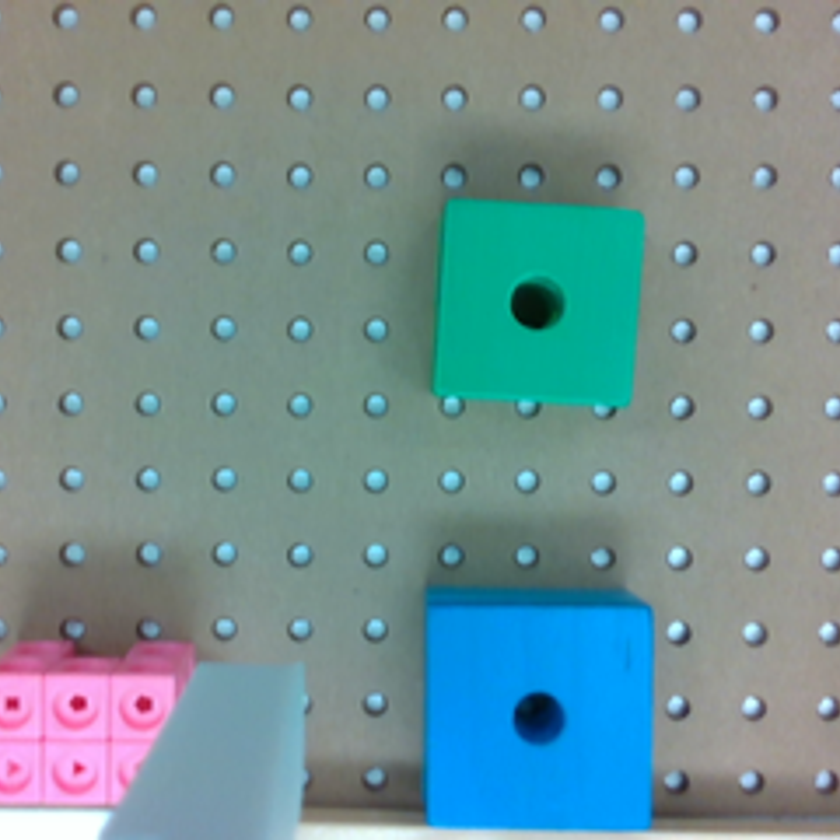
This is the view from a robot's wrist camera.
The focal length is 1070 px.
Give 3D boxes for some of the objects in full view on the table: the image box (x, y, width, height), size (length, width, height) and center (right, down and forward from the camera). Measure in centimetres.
pink block: [42, 658, 77, 84], [2.1, 1.9, 3.9], [-10.4, 8.4, 33.6] cm
green cube block: [434, 200, 210, 206], [6.1, 5.9, 3.2], [3.5, -3.6, 34.2] cm
blue cube block: [424, 588, 230, 242], [7.2, 6.9, 3.2], [3.6, 9.0, 34.8] cm

